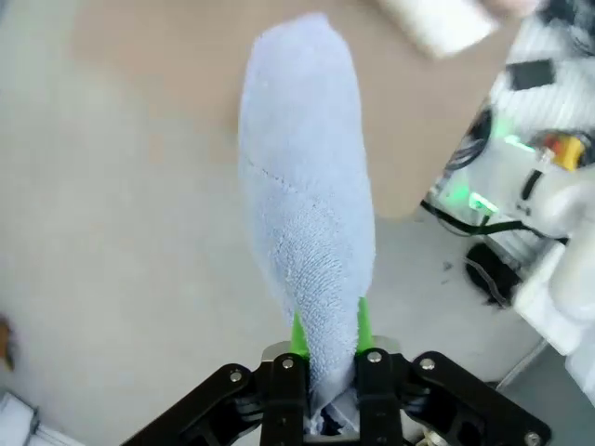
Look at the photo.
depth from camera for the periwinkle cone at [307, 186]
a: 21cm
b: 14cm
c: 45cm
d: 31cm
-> b: 14cm
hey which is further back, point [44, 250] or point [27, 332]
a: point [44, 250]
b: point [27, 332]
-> b: point [27, 332]
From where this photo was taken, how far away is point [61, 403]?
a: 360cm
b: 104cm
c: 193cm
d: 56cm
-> c: 193cm
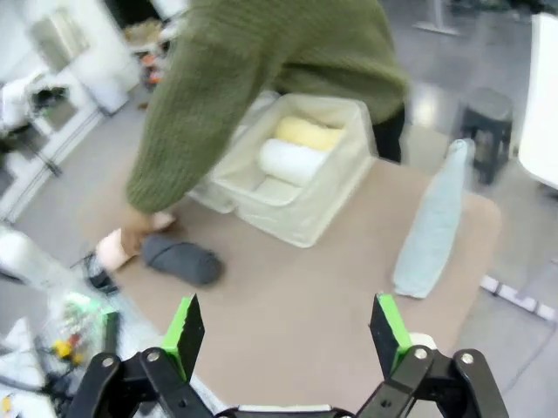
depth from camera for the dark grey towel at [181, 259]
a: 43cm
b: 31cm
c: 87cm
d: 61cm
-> d: 61cm
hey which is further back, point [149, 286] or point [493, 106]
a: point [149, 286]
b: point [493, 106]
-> b: point [493, 106]
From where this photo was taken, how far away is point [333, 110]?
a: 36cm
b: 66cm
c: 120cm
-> b: 66cm
